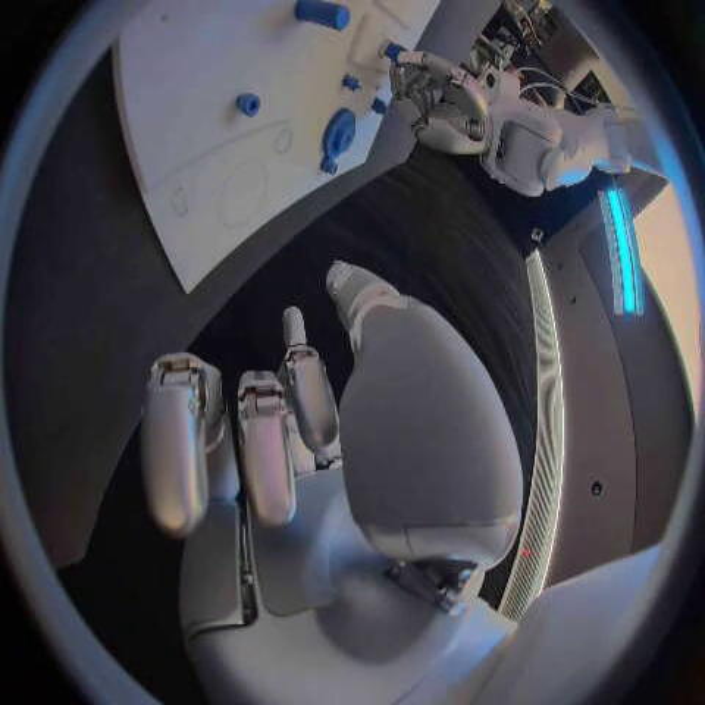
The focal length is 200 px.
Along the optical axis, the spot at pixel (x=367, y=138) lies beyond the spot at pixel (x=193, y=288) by 4.2 inches.
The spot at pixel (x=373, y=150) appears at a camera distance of 13.8 inches.
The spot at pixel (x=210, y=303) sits 8.9 inches from the camera.
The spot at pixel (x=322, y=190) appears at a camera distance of 12.0 inches.
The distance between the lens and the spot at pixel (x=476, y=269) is 50.4 inches.
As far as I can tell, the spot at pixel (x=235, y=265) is 9.2 inches from the camera.
